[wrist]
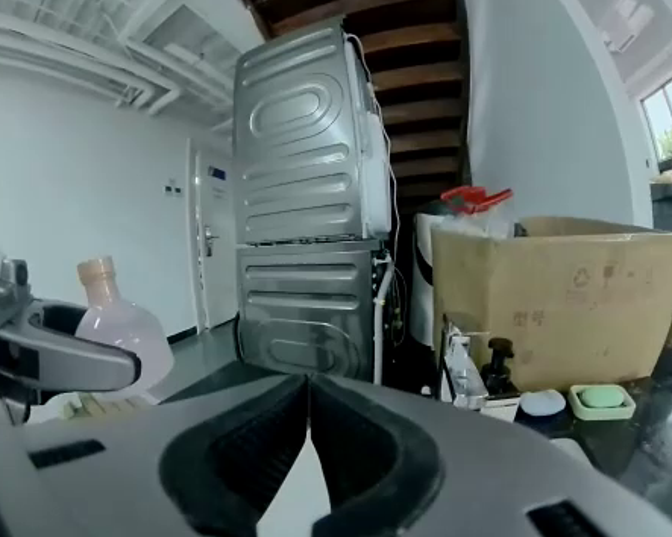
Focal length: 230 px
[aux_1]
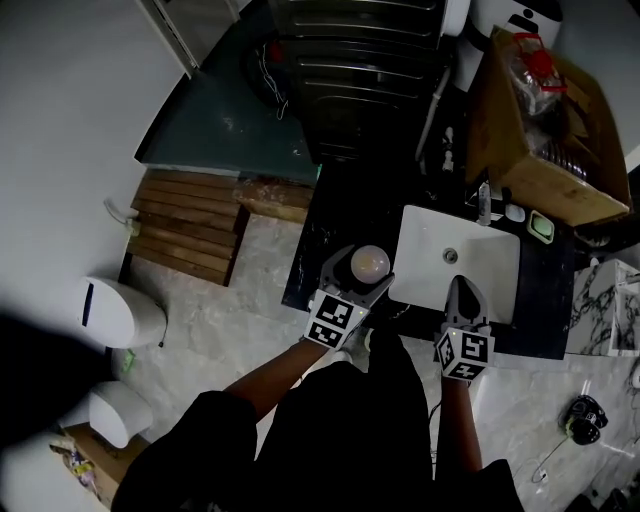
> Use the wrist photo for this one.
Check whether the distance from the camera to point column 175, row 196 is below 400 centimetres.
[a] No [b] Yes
b
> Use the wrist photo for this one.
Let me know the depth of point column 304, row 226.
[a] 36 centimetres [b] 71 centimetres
b
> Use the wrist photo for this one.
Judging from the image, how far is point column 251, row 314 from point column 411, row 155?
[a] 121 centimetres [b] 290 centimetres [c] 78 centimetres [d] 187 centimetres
d
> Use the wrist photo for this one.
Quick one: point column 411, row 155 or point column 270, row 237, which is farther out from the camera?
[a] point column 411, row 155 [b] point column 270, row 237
a
